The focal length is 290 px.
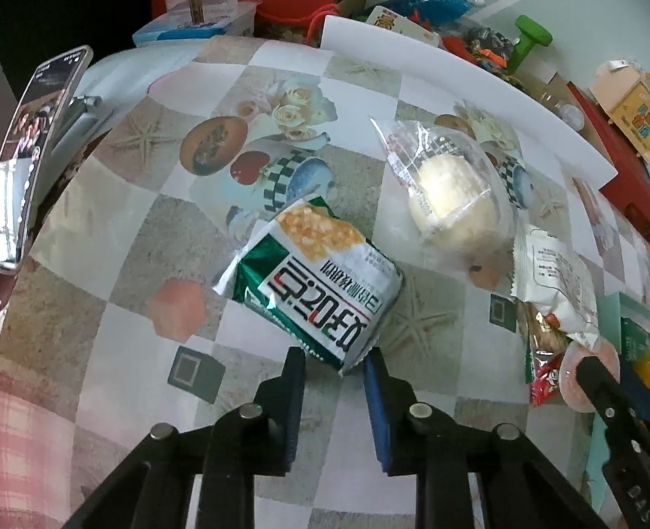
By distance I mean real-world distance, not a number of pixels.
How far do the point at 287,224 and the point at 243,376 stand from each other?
6.9 cm

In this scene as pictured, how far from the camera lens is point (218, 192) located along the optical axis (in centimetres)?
15.2

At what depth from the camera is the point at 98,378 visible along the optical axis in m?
0.10

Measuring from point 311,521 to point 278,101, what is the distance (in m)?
0.25

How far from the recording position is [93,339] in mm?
108

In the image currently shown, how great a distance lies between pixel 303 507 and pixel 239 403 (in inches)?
2.30

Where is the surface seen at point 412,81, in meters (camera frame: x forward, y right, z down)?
(0.212, 0.075, -0.160)

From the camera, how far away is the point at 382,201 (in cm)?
16.7

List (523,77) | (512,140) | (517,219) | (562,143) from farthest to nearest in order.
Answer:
(523,77), (562,143), (512,140), (517,219)

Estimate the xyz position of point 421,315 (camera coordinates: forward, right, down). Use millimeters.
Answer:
(145, 50, 26)

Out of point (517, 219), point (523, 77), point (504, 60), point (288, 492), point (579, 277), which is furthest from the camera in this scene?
point (523, 77)

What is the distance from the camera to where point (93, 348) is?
4.18 inches

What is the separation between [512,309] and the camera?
157 mm

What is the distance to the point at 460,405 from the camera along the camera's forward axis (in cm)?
12.9

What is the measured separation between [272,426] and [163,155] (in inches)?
6.41

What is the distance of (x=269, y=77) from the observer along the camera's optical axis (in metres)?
0.19

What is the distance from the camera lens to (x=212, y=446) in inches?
2.36

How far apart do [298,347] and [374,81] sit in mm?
206

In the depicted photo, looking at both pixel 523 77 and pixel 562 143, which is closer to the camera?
pixel 562 143

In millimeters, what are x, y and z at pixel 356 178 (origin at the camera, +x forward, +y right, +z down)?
(170, 19, -52)

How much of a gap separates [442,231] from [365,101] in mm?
122

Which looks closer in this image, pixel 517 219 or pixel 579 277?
pixel 579 277

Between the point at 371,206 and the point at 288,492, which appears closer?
the point at 288,492
